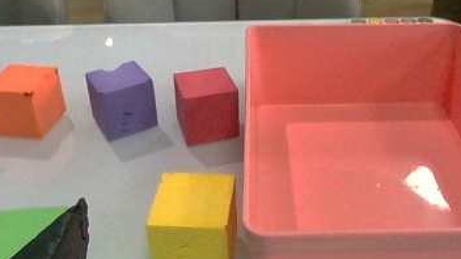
Query: Work out how far the yellow cube is from the camera's viewpoint. (Unit: mm) Just the number.
Result: 375
Query: If you want to line up with the yellow cube, is it a left or a right move?
Result: left
Query: up/down in my cam frame to face the yellow cube
Result: down
